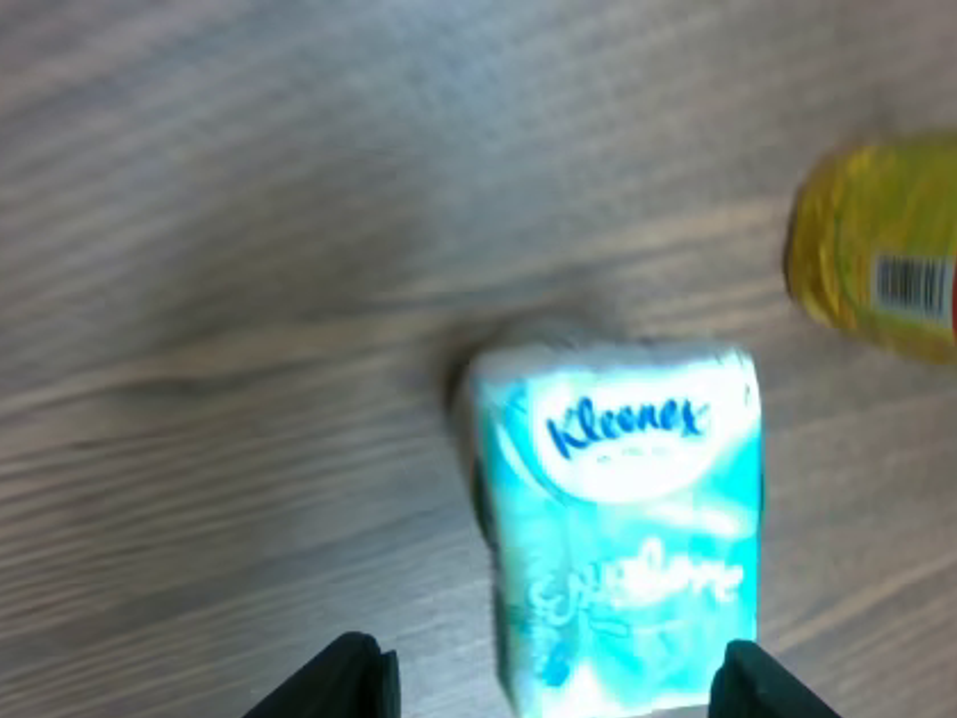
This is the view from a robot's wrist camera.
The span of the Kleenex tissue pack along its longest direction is 7.3 cm.
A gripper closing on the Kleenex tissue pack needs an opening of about 5.1 cm.
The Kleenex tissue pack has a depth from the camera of 13.0 cm.
